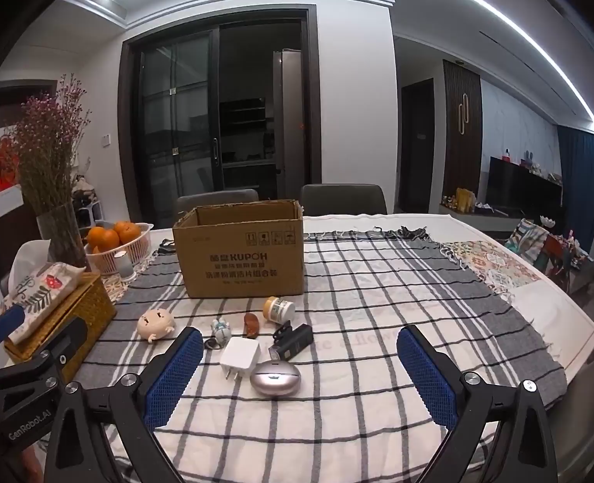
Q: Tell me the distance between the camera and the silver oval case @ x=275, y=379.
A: 244 millimetres
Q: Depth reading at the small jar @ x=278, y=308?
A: 358 millimetres
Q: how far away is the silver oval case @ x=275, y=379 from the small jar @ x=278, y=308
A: 127 millimetres
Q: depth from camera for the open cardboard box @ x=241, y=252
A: 399 millimetres
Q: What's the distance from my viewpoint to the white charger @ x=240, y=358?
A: 281 millimetres
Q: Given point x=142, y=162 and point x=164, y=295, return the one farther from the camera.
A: point x=142, y=162
